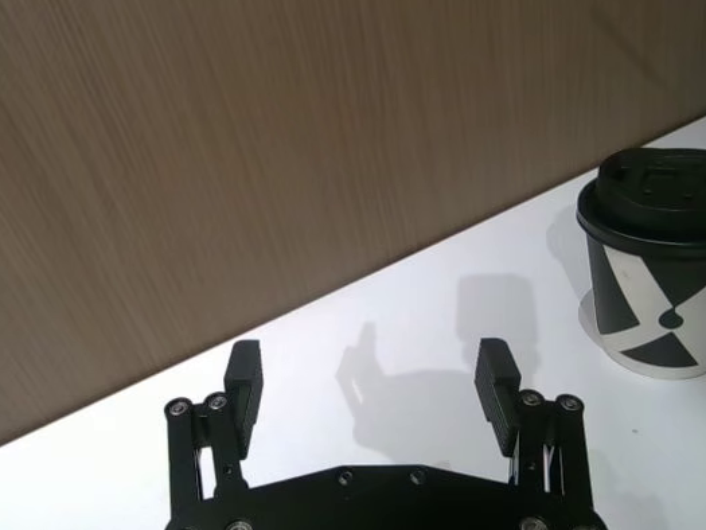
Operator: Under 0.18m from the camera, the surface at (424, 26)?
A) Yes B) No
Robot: B
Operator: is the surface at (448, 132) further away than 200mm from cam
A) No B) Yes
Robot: B
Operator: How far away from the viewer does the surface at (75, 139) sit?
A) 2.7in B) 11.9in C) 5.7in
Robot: B
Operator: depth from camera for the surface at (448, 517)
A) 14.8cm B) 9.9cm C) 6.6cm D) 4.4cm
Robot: B
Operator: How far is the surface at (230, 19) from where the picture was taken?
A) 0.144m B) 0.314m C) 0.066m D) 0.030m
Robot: B
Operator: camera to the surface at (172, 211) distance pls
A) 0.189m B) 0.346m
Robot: B
